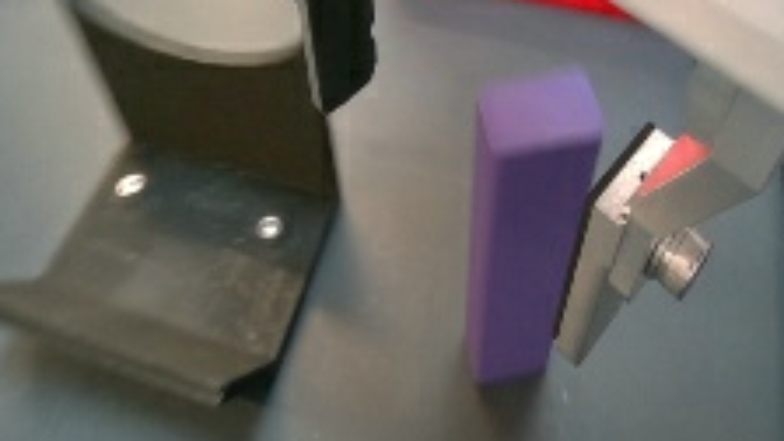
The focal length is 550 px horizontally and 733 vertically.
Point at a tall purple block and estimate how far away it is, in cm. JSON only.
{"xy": [537, 138], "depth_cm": 14.6}
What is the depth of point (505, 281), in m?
0.18
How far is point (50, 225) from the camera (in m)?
0.27
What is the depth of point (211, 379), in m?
0.19
